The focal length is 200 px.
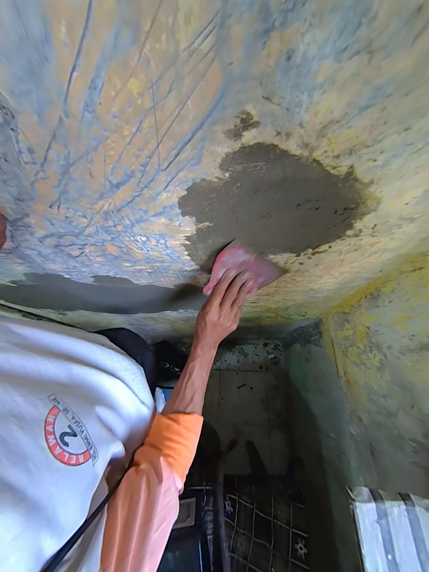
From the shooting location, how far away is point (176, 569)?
1.273 feet

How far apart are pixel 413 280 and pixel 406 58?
40.3 cm

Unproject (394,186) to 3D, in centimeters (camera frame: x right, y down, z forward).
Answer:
(22.5, -12.4, 25.0)

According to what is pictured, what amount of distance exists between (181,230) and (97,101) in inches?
7.04

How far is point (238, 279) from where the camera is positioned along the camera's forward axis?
0.41 meters

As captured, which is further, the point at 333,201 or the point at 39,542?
the point at 333,201

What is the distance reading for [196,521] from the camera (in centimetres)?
42.9

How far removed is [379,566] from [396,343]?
14.34 inches

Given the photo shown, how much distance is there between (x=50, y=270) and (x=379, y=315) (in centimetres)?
80.5

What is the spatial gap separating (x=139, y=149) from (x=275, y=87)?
13.9cm

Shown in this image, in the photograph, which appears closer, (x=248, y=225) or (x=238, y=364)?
(x=248, y=225)

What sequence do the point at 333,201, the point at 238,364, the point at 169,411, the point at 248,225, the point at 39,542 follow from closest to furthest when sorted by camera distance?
the point at 39,542, the point at 333,201, the point at 248,225, the point at 169,411, the point at 238,364

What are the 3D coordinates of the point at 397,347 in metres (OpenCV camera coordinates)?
(0.413, 0.140, 0.451)

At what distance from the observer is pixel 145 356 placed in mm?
493

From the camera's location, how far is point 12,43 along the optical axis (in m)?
0.14

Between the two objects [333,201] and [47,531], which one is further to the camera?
[333,201]

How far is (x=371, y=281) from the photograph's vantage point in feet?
1.62

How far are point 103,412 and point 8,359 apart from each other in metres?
0.14

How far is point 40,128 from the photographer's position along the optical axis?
19.4 cm

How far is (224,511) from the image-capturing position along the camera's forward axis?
0.50m

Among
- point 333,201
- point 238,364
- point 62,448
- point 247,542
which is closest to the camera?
point 62,448

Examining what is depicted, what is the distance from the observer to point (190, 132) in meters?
0.20

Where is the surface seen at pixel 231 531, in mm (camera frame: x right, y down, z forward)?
(43, 605, 488)
